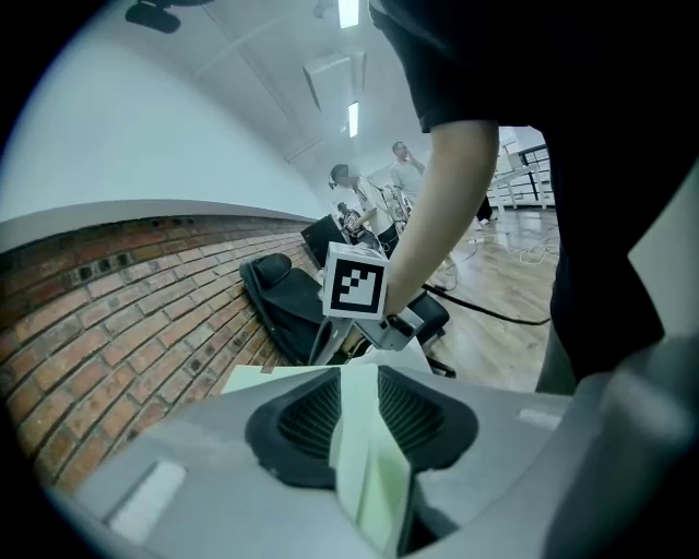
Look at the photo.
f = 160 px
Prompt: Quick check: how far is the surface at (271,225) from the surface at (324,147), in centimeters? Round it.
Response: 260 centimeters.

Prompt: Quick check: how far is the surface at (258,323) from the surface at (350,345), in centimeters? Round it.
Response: 69 centimeters.

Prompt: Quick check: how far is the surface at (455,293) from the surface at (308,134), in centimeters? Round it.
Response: 321 centimeters.

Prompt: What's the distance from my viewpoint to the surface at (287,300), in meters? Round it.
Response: 0.69 meters.

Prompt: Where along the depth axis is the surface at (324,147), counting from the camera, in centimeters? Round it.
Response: 267 centimeters.

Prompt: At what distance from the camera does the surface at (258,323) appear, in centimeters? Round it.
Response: 71 centimeters.

